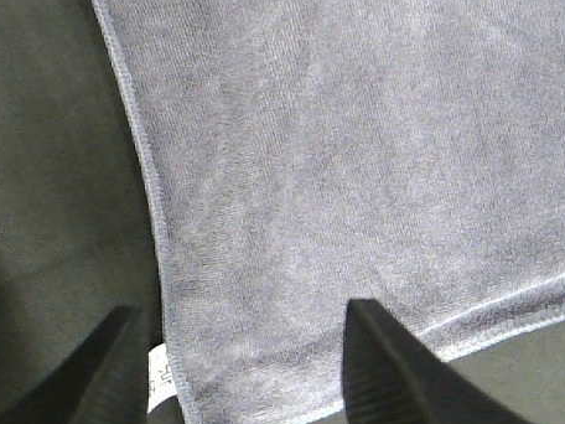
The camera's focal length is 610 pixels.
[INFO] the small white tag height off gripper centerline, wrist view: down: 10.1 cm
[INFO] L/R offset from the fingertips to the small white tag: left: 3.2 cm
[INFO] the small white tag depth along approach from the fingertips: 11.8 cm
